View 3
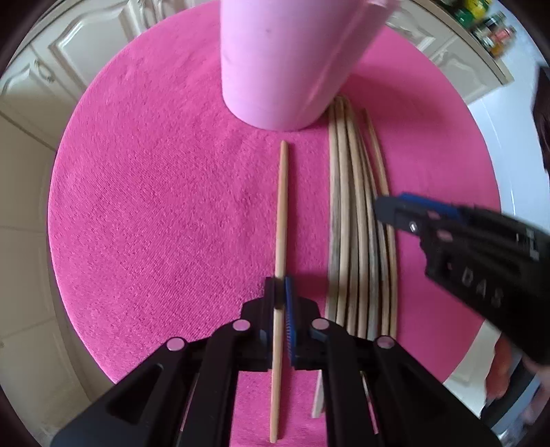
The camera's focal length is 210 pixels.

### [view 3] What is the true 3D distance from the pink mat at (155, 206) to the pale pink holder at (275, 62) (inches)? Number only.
4.0

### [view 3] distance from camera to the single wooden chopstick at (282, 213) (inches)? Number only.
4.9

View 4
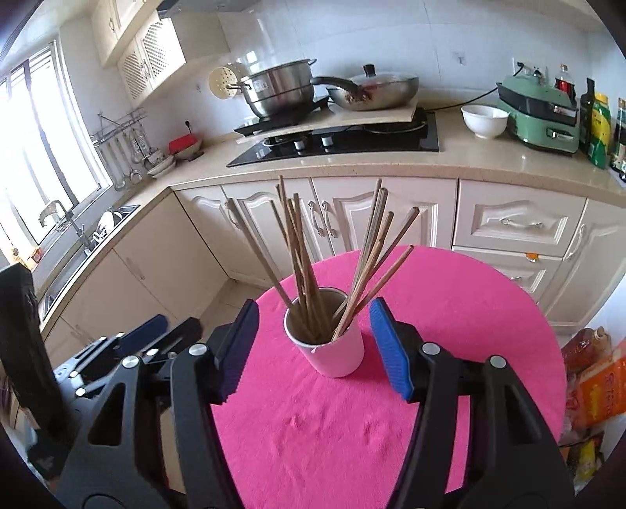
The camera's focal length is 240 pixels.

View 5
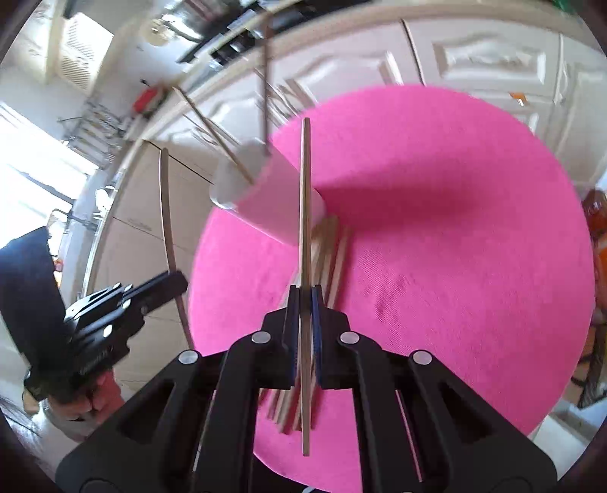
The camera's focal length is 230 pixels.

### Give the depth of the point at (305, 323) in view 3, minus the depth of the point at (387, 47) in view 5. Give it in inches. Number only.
-11.0

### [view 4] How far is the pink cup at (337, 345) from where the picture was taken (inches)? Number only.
9.0

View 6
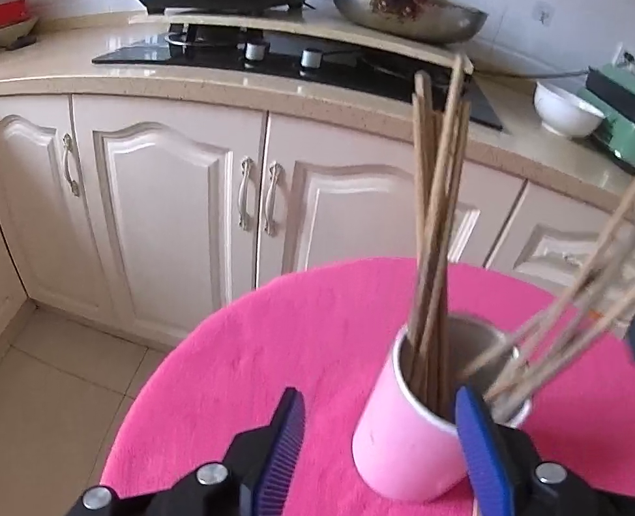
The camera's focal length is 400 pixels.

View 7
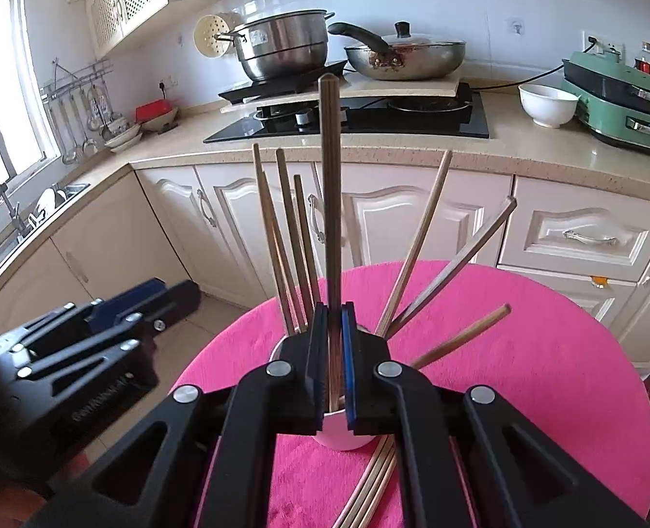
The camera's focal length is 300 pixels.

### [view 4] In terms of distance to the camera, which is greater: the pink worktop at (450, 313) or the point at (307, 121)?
point at (307, 121)

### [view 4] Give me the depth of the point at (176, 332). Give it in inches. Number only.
5.0

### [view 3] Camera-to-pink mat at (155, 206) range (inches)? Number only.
4.4

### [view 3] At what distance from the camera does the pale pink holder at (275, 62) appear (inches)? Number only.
2.7

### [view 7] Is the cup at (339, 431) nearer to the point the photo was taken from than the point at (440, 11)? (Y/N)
Y

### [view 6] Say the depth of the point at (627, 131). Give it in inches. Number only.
22.1

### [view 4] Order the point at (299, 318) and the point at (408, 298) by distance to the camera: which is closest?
point at (299, 318)

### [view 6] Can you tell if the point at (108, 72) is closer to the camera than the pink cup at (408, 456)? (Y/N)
N

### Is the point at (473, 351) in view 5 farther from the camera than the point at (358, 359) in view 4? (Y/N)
N

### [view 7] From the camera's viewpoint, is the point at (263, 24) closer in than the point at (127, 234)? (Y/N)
Y

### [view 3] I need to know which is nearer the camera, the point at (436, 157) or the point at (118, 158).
point at (118, 158)

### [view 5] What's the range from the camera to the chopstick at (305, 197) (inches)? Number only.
5.3

